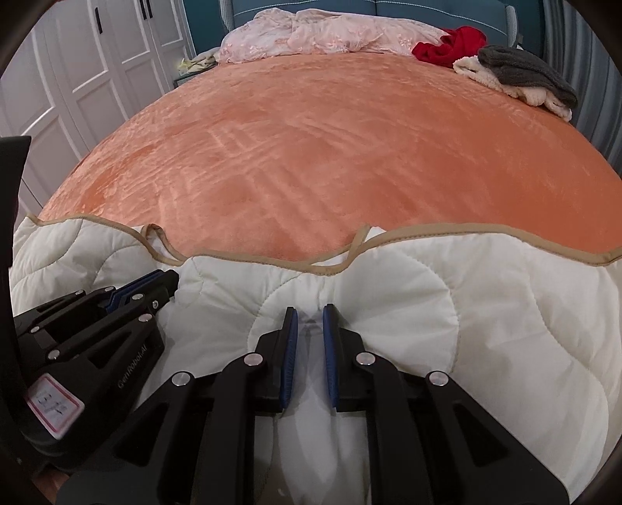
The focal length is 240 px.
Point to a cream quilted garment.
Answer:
(505, 310)

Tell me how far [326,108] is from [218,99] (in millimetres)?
282

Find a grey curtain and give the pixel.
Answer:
(583, 58)

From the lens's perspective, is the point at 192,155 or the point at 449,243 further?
the point at 192,155

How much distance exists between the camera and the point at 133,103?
94.2 centimetres

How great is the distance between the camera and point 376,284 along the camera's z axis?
0.356 ft

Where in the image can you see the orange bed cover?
[331,155]

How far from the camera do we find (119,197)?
0.23 metres

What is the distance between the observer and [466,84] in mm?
446

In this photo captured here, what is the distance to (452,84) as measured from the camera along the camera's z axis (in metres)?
0.42

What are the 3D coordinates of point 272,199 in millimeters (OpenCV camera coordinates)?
(-30, -41, 182)

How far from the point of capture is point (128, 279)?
0.414 feet

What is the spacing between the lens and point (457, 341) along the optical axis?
0.09 metres

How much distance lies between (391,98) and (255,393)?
1.349 ft

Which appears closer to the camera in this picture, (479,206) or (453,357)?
(453,357)

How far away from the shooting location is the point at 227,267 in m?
0.14

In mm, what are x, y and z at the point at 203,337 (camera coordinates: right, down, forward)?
(-55, 43, 108)

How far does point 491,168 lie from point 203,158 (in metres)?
0.32

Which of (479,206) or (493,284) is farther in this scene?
(479,206)

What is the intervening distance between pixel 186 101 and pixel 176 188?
1.494ft
